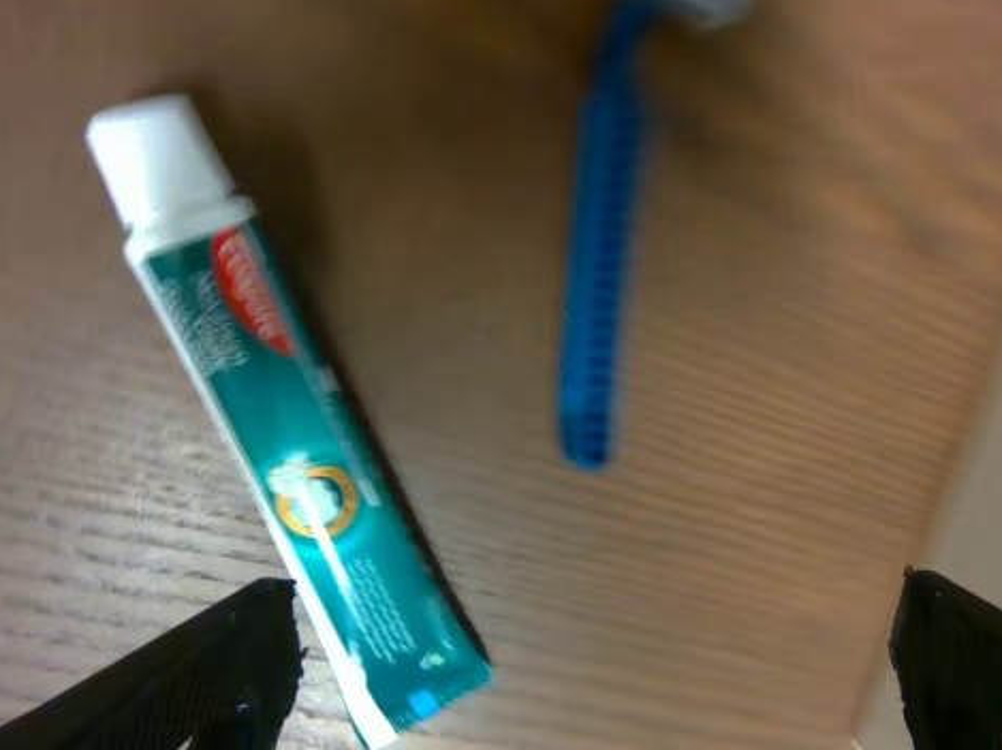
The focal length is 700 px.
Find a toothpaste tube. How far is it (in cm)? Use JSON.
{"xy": [409, 663], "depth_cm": 16.0}
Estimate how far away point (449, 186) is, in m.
0.152
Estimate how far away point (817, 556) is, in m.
0.204
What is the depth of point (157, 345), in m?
0.140
